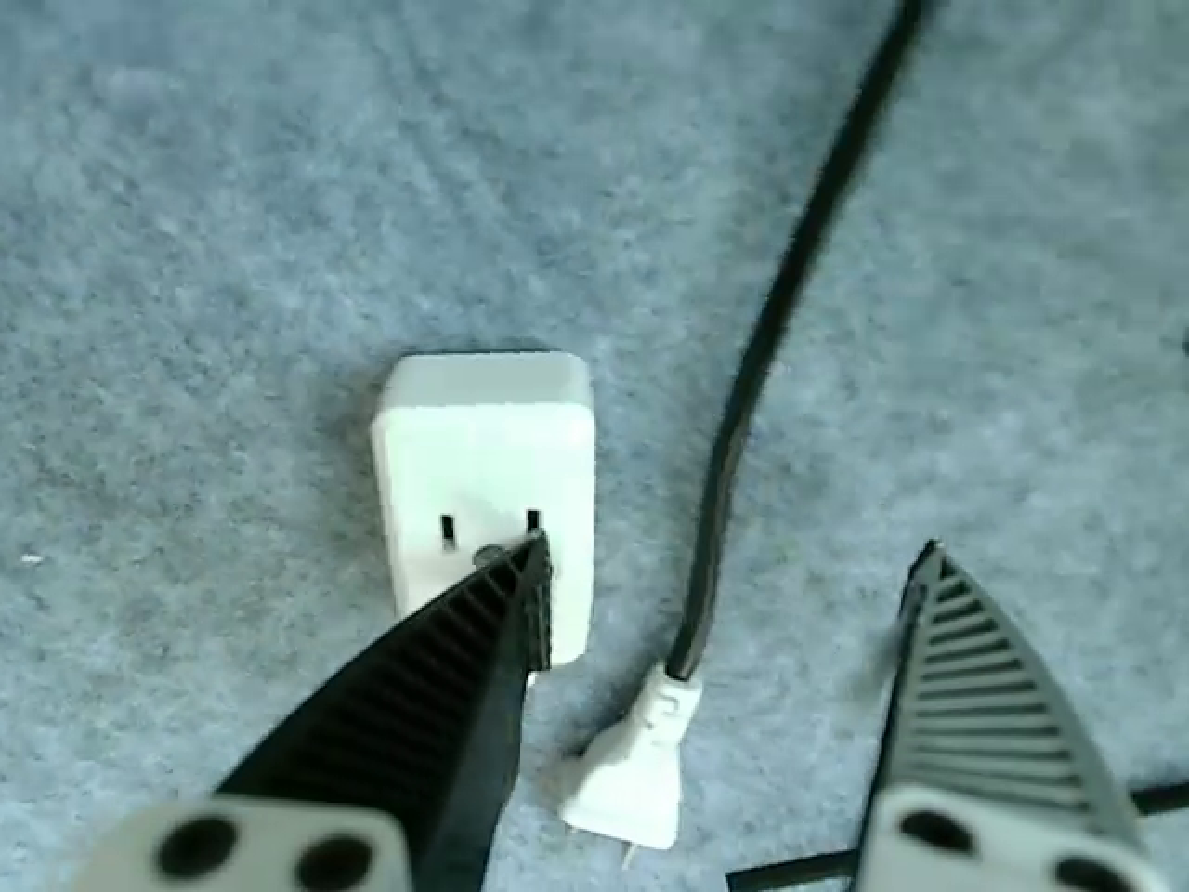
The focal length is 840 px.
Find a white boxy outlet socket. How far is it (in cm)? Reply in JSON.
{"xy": [485, 458], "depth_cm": 12.0}
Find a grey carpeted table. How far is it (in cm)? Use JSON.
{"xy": [186, 188], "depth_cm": 11.7}
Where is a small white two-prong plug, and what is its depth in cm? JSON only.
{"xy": [623, 779], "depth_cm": 15.5}
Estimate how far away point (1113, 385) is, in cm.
12.2
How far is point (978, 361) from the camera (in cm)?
12.1
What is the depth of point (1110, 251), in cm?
11.2
